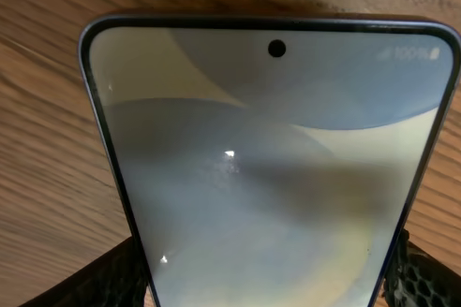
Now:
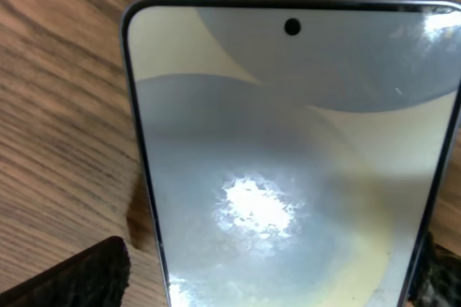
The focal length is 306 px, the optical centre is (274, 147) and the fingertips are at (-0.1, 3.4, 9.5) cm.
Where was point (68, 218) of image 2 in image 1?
[45, 224]
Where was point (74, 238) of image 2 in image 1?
[51, 239]
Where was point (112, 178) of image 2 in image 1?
[82, 194]
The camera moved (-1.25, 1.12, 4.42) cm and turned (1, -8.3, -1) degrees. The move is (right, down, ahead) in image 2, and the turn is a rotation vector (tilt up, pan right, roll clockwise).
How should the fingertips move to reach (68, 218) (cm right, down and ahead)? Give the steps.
Same point in image 1: (45, 224)
Lens distortion: small
With the camera's turn undone = (45, 224) rotated by (-1, 8.3, 1) degrees = (106, 219)
Disparity in x = 106 − 68 = 38 px
Pixels from centre = 106 − 274 = -168 px
Depth = (focal length × move right − pixels from centre × move ahead) ÷ disparity = (306 × (-1.25) − (-168) × 4.42) ÷ 38 = (-382.5 − (-742.56)) ÷ 38 = 360.06 ÷ 38 = 9.5 cm
Right of the camera = (x − centre x) × depth ÷ focal length = (68 − 274) × 9.5 ÷ 306 = -6.4 cm
Down from the camera = (y − centre y) × depth ÷ focal length = (218 − 147) × 9.5 ÷ 306 = 2.2 cm
Offset = (right, down, depth) − fingertips = (-6.4, 2.2, 9.5) − (-0.1, 3.4, 9.5) = (-6.3, -1.2, 0.0) cm
Between the fingers? no
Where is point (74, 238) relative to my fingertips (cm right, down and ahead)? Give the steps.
Same point in image 1: (51, 239)
Lens distortion: small
With the camera's turn undone = (51, 239) rotated by (-1, 8.3, 1) degrees = (110, 233)
Disparity in x = 110 − 74 = 36 px
Pixels from centre = 110 − 274 = -164 px
Depth = (focal length × move right − pixels from centre × move ahead) ÷ disparity = (306 × (-1.25) − (-164) × 4.42) ÷ 36 = (-382.5 − (-724.88)) ÷ 36 = 342.38 ÷ 36 = 9.5 cm
Right of the camera = (x − centre x) × depth ÷ focal length = (74 − 274) × 9.5 ÷ 306 = -6.2 cm
Down from the camera = (y − centre y) × depth ÷ focal length = (238 − 147) × 9.5 ÷ 306 = 2.8 cm
Offset = (right, down, depth) − fingertips = (-6.2, 2.8, 9.5) − (-0.1, 3.4, 9.5) = (-6.1, -0.6, 0.0) cm
Between the fingers? no
